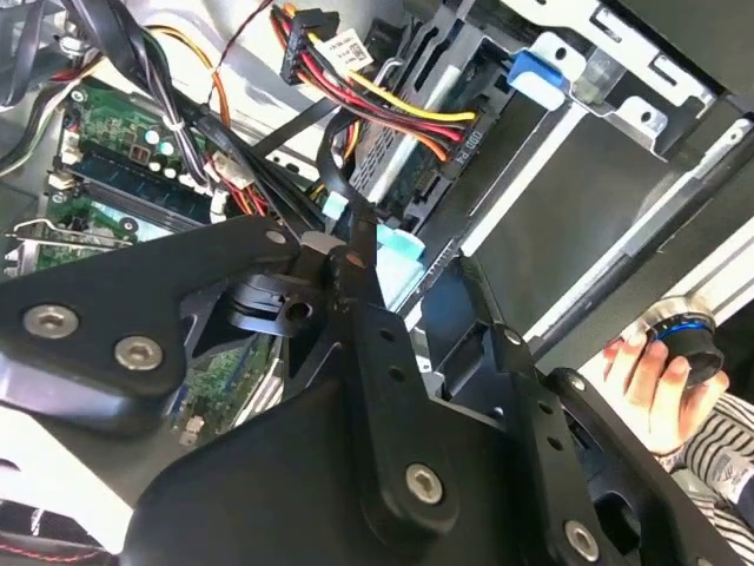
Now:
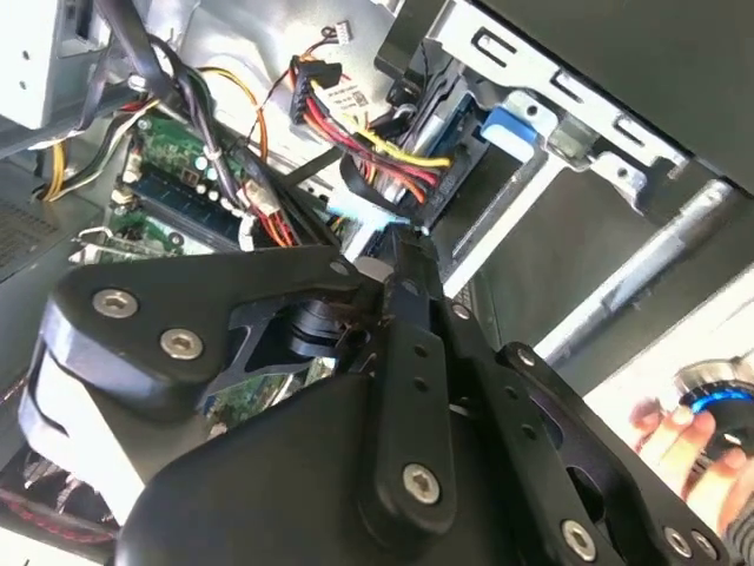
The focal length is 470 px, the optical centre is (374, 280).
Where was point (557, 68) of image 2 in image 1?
[598, 4]
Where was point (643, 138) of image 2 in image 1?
[677, 77]
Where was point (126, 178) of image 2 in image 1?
[66, 160]
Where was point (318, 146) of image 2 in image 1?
[281, 112]
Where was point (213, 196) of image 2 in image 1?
[170, 173]
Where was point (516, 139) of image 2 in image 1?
[547, 86]
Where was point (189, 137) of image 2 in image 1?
[134, 108]
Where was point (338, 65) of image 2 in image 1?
[335, 14]
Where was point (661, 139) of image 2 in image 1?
[693, 77]
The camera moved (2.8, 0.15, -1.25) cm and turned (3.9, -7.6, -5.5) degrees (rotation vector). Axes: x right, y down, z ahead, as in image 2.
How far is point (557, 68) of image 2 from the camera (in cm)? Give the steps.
Same point in image 1: (598, 4)
Lens distortion: small
Corrected for the turn = (598, 4) rotated by (-3.9, 7.6, 5.5) degrees = (696, 52)
Shift in x = 696 - 557 = 139 px
Pixels from centre = 696 - 374 = 322 px
Depth = (focal length * move right - pixels from centre * move ahead) / shift = (470 * 2.8 - 322 * (-1.25)) / 139 = (1316 - (-402.5)) / 139 = 1718.5 / 139 = 12.4 cm
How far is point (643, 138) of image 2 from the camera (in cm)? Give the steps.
Same point in image 1: (677, 77)
Lens distortion: small
Corrected for the turn = (677, 77) rotated by (-3.9, 7.6, 5.5) degrees = (783, 130)
Shift in x = 783 - 643 = 140 px
Pixels from centre = 783 - 374 = 409 px
Depth = (focal length * move right - pixels from centre * move ahead) / shift = (470 * 2.8 - 409 * (-1.25)) / 140 = (1316 - (-511.25)) / 140 = 1827.25 / 140 = 13.1 cm
